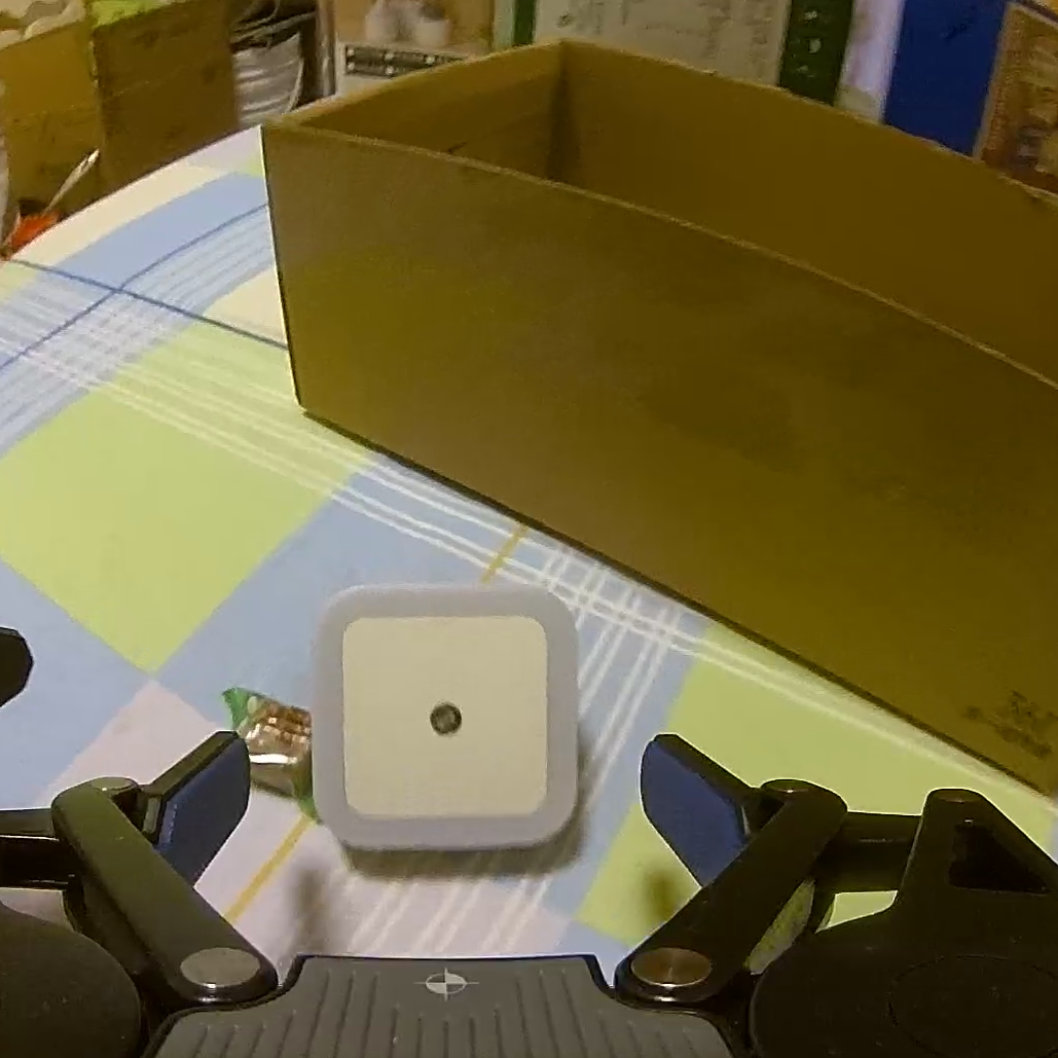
If you faced the camera, which of your ears, left or right, would be nearer to the box @ column 740, row 339? left
The box @ column 740, row 339 should sit in the middle of the final image. Trimming is not allowed, only adding canvas: which side, right or left? right
